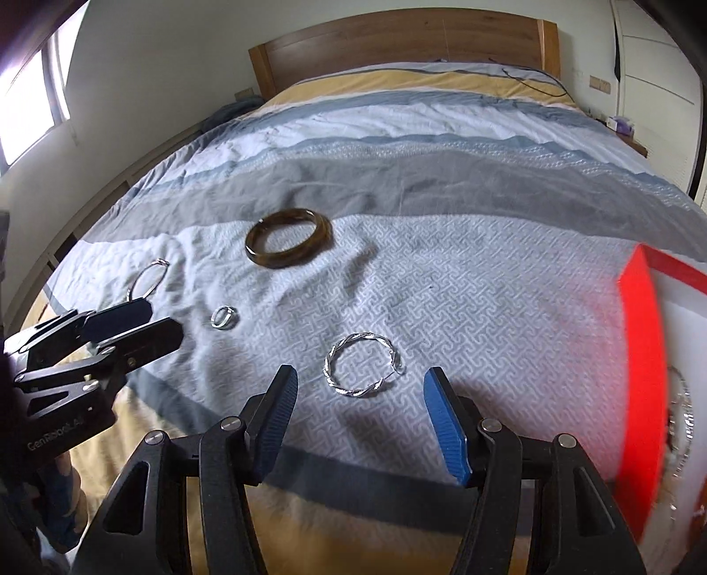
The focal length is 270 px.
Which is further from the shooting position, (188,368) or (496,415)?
(188,368)

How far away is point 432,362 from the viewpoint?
0.132 m

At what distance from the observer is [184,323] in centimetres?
18.3

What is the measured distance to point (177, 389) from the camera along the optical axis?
145 millimetres

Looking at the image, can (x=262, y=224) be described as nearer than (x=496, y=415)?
No

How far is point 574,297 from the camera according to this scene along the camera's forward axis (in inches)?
5.20

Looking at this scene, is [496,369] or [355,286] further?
[355,286]

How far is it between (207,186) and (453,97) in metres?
0.734

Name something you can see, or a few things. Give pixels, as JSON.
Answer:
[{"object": "twisted silver bracelet", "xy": [363, 365]}]

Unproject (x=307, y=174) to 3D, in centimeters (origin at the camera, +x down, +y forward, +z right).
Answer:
(-15.8, 31.0, -6.5)

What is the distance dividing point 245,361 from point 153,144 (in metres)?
1.816

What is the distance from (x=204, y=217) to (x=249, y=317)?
21.3cm

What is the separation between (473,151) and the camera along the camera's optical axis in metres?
0.292

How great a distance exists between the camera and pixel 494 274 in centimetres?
15.7

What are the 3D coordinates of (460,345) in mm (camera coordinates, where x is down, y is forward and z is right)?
(23, 134, 52)

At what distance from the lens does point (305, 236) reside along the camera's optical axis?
22.3 centimetres

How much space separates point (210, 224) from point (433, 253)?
0.838 ft

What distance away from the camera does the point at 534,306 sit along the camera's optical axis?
136 millimetres
